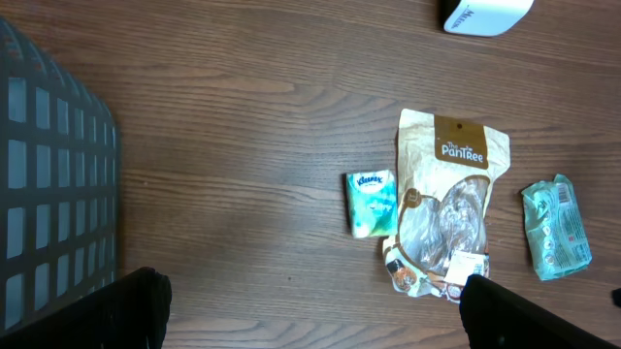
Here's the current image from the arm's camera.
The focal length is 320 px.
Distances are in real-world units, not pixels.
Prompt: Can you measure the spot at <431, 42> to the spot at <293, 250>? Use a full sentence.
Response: From the spot at <431, 42> to the spot at <293, 250> it is 0.321 meters.

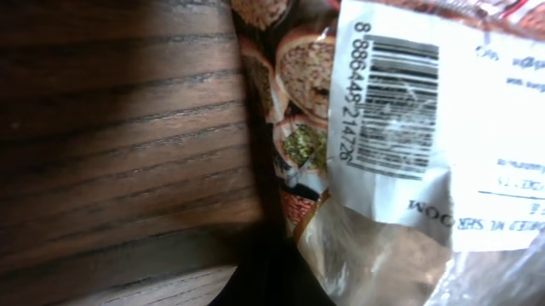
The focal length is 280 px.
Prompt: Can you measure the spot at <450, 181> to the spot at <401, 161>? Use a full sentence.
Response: From the spot at <450, 181> to the spot at <401, 161> it is 0.016 meters.

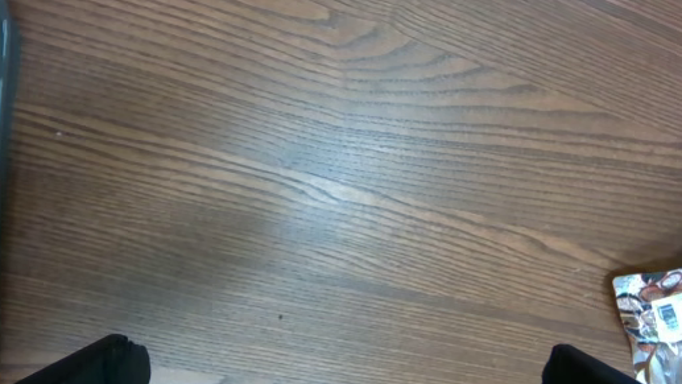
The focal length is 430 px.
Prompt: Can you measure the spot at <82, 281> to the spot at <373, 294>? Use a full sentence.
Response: From the spot at <82, 281> to the spot at <373, 294> it is 0.212 meters.

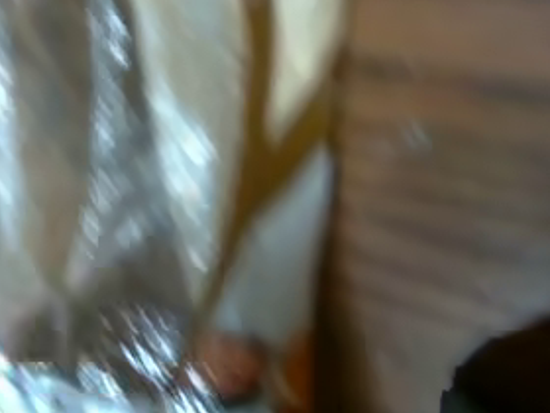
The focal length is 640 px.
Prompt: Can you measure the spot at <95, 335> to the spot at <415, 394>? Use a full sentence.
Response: From the spot at <95, 335> to the spot at <415, 394> it is 0.051 meters.

